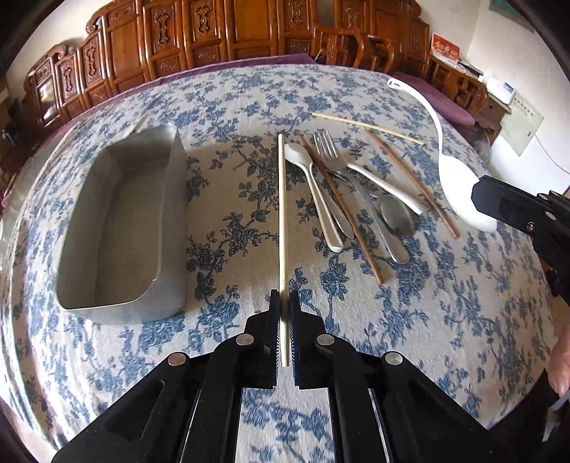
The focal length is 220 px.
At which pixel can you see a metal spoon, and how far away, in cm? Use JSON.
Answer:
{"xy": [397, 217], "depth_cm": 20.6}

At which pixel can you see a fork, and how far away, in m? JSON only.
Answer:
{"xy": [330, 149], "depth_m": 0.257}

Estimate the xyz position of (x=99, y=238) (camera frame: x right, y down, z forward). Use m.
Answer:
(-0.210, -0.005, 0.184)

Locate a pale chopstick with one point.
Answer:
(282, 213)

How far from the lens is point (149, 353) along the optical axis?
0.455 ft

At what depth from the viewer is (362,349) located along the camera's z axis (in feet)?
0.489

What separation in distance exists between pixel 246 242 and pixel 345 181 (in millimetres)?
129

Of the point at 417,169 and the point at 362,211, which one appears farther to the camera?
the point at 417,169

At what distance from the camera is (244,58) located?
82.6cm

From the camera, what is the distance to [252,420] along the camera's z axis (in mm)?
120

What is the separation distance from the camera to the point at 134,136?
0.650ft

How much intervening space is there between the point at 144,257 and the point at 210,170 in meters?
0.122

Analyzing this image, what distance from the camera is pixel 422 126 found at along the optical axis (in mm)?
328

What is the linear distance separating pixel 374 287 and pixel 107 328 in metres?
0.248

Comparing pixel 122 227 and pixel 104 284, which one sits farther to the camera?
pixel 122 227

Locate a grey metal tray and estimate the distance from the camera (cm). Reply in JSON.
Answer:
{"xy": [118, 227], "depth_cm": 19.4}

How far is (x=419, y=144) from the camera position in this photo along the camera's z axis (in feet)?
0.952

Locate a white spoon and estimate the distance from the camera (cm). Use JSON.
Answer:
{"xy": [314, 188], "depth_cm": 21.2}

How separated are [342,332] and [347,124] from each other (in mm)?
294

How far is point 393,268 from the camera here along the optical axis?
183 mm

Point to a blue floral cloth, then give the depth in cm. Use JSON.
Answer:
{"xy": [445, 303], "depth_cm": 16.5}

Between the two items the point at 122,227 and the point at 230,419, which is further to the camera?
the point at 122,227

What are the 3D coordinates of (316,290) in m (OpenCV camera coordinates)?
(0.026, 0.038, 0.173)
